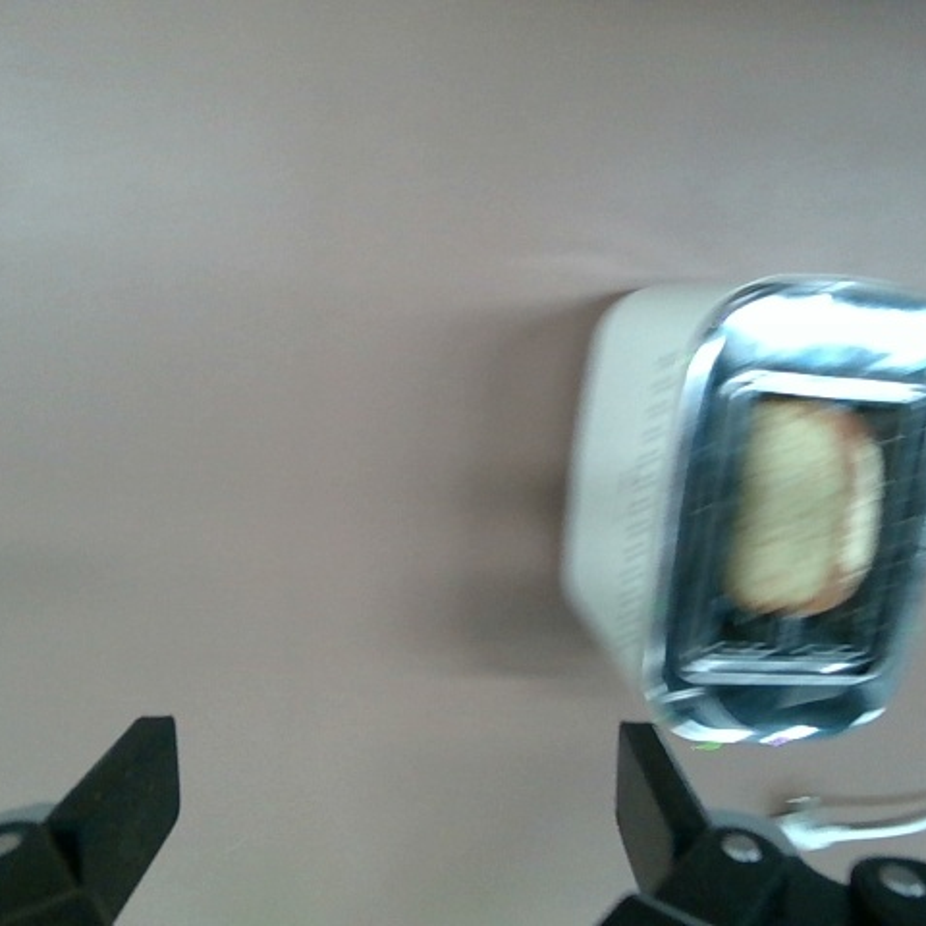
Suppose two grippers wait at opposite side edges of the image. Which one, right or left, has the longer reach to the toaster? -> left
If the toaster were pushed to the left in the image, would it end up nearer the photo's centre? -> yes
